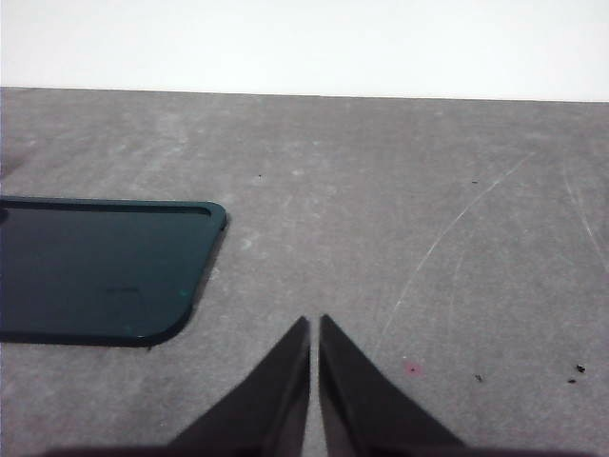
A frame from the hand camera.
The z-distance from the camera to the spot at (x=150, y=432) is 21.5 centimeters.
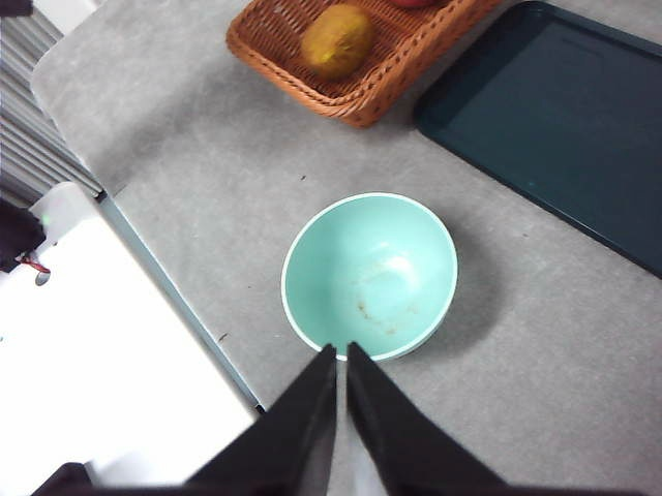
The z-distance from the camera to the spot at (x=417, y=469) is 6.9 centimeters.
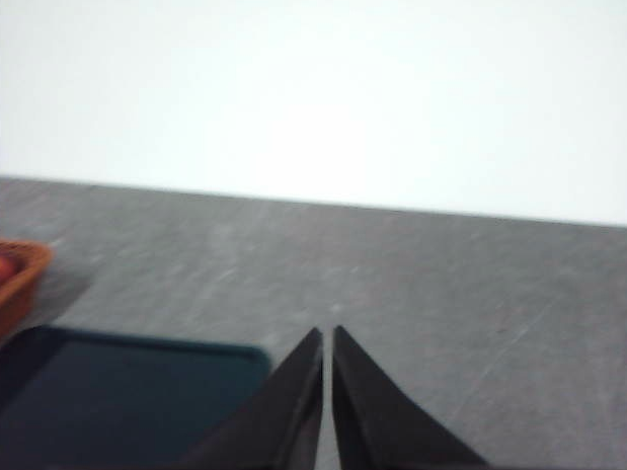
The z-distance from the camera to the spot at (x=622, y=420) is 39.6 centimeters.
